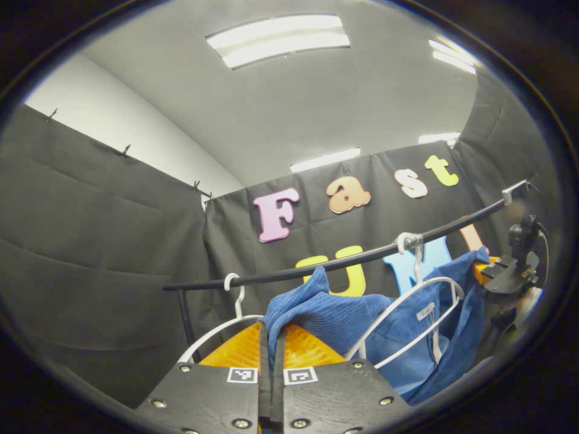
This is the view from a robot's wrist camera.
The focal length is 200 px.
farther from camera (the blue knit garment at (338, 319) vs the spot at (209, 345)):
the spot at (209, 345)
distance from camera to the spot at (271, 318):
12.3 cm
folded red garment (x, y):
folded red garment not found
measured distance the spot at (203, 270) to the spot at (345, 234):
79.2 cm
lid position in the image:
no lid in this image
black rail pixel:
(338, 262)
